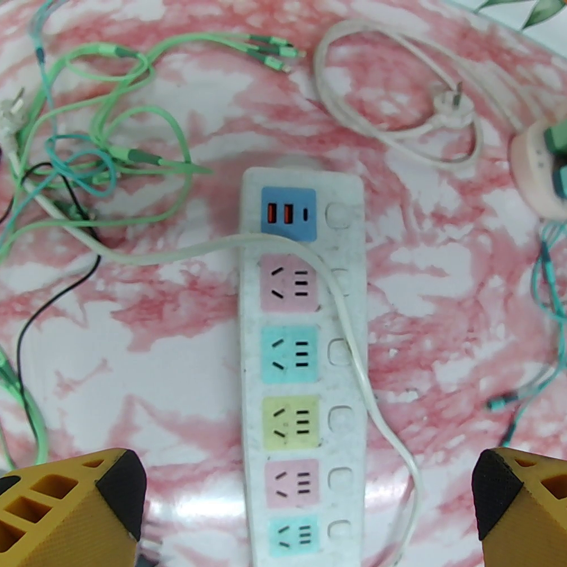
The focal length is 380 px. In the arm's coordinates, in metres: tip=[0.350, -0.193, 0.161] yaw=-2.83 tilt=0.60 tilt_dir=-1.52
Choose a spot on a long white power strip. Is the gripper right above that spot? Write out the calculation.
Long white power strip: at (345, 314)
Going straight down, the gripper lands at: (248, 391)
Error right in the image ≈ 0.056 m
Error up in the image ≈ 0.045 m
Image right, in the arm's axes = (cos(yaw), sin(yaw)) = (cos(-2.83), sin(-2.83)) = (-0.952, -0.307)
Image up, in the arm's axes = (-sin(yaw), cos(yaw)) = (0.307, -0.952)
Move = error right · image right + error up · image up = 0.056 · (-0.952, -0.307) + 0.045 · (0.307, -0.952) = (-0.039, -0.060) m
Goal = tip + move = (0.350, -0.193) + (-0.039, -0.060) = (0.311, -0.253) m
Length of the move = √((-0.039)² + (-0.060)²) = 0.072 m
Lined up (within 0.02 m)? 0.072 ≥ 0.02, so no
